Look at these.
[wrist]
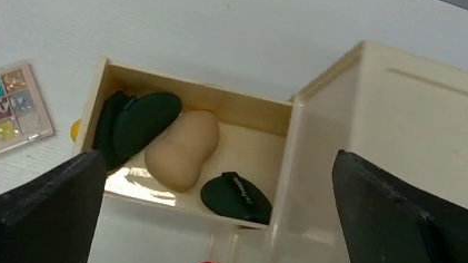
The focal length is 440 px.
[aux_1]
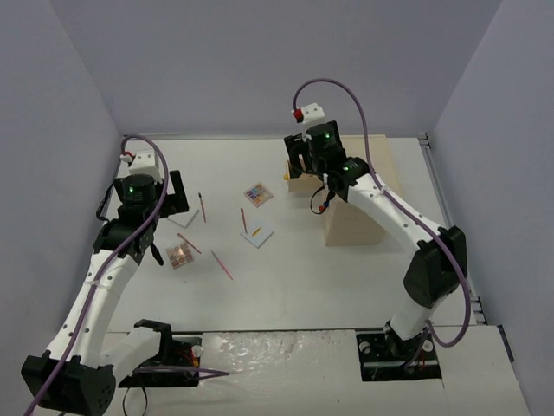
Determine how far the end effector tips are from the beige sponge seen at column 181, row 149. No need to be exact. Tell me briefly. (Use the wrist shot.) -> The beige sponge seen at column 181, row 149 is 12 centimetres away.
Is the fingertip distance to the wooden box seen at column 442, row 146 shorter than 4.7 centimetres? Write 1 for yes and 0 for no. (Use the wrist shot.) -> 0
